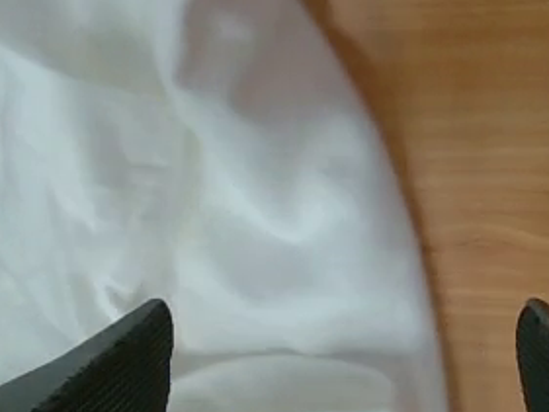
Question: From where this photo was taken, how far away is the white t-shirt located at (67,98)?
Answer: About 21.1 cm.

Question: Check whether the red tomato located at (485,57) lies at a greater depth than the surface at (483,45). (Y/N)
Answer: Not visible.

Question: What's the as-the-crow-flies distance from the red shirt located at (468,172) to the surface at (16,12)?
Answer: Not in view.

